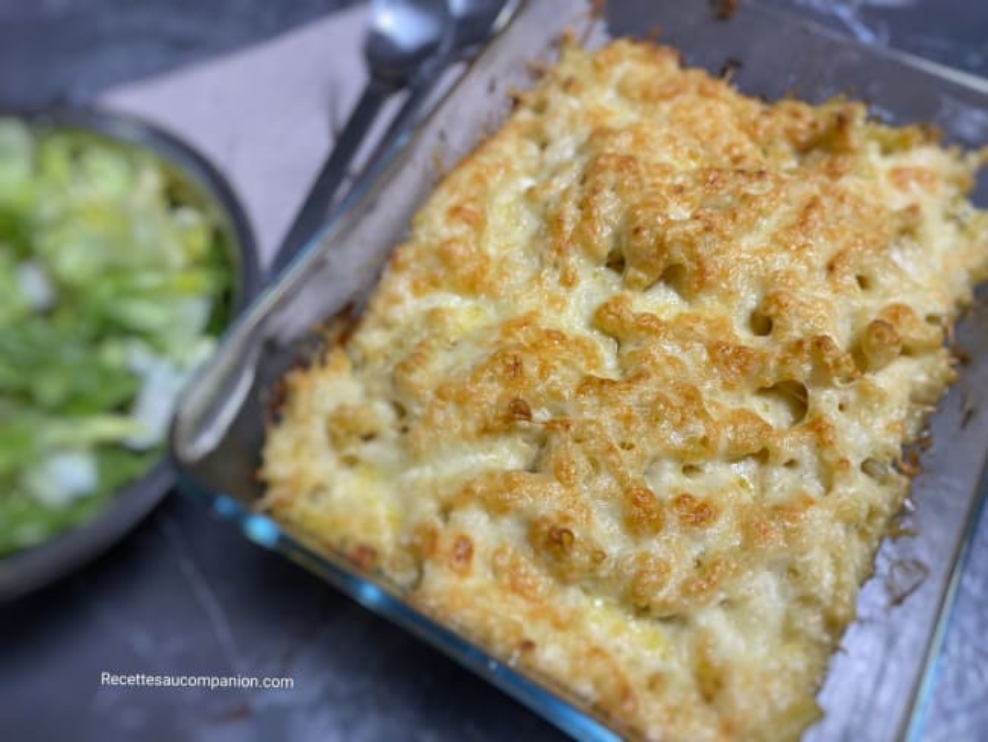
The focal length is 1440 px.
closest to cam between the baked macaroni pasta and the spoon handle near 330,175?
The baked macaroni pasta is closer to the camera.
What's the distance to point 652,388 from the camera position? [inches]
Around 20.1 inches.
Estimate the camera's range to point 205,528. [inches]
I'd say 22.7 inches.
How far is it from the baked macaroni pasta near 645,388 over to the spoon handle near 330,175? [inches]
8.4 inches
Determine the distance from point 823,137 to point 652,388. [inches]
It's about 5.5 inches.
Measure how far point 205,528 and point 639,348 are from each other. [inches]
Looks like 7.5 inches.
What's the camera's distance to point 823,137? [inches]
Maybe 22.5 inches.
